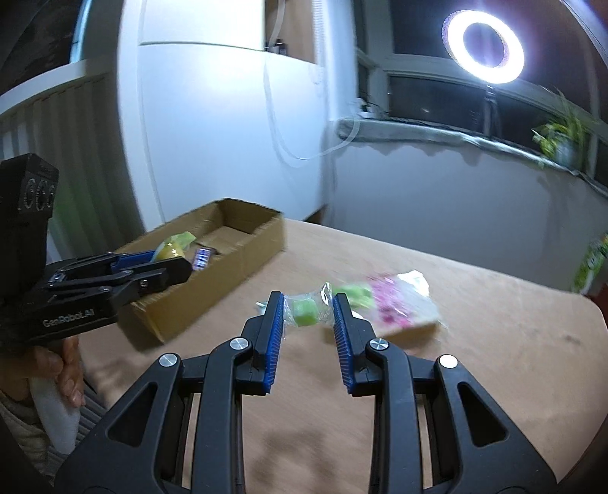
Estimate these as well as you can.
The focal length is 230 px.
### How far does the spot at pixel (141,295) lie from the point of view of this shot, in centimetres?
11.5

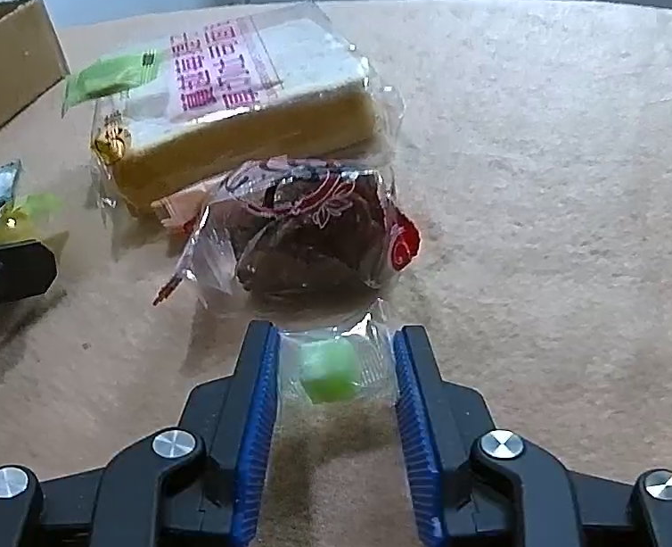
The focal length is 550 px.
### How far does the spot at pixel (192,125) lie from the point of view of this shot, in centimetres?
18.9

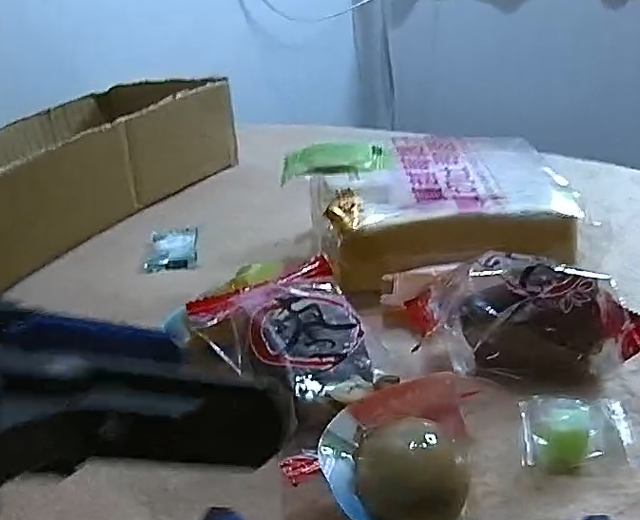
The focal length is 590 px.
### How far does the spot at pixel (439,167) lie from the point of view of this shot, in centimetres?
25.4

